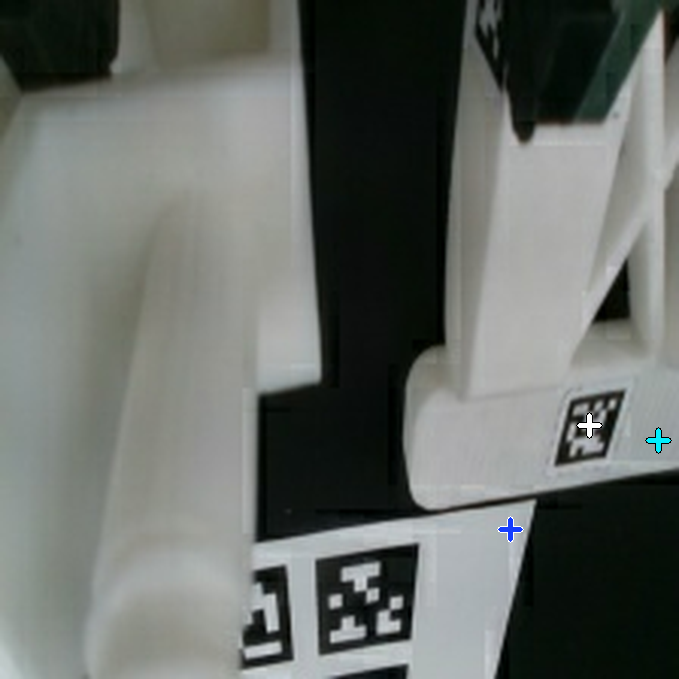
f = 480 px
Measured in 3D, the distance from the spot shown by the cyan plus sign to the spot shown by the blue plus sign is 3 inches.
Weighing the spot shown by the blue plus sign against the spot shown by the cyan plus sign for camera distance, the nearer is the spot shown by the cyan plus sign.
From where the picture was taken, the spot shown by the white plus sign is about 7 inches away.
